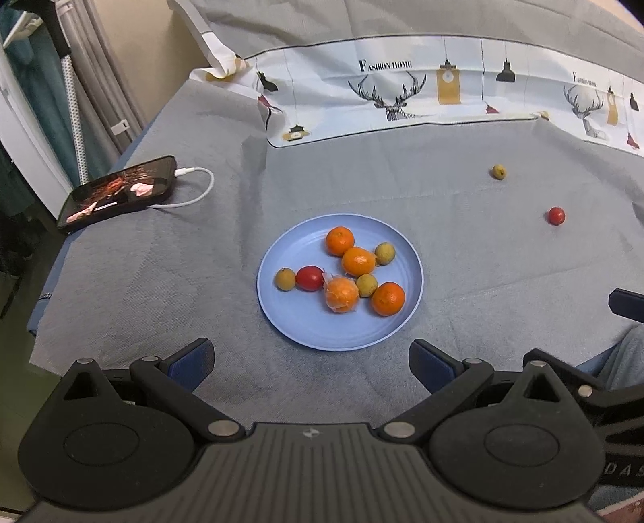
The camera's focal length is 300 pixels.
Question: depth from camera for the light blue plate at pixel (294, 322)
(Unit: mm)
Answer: 340 mm

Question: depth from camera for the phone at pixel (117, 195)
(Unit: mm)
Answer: 275 mm

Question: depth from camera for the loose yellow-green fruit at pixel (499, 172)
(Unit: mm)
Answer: 444 mm

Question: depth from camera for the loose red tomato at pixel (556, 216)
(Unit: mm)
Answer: 367 mm

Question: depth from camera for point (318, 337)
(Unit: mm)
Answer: 327 mm

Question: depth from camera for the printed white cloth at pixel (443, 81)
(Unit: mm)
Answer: 571 mm

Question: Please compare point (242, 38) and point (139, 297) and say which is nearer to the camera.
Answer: Point (139, 297)

